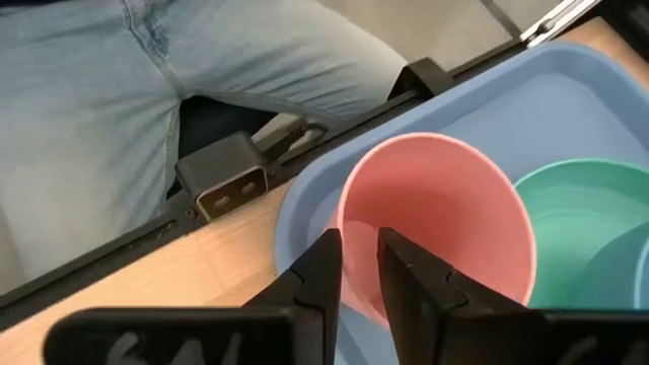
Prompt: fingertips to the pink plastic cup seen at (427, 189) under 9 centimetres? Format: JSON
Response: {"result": true}

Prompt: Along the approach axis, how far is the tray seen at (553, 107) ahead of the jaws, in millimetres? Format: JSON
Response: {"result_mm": 205}

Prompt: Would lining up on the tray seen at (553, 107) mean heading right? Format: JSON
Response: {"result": true}

